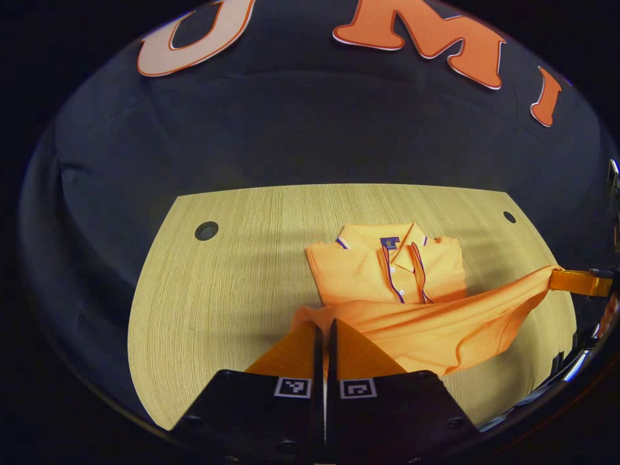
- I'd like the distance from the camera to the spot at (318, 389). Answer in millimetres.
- 63 mm.
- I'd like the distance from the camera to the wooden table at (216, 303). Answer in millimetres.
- 296 mm.
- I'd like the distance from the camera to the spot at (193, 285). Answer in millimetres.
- 320 mm.
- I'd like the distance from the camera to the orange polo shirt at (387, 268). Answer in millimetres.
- 324 mm.
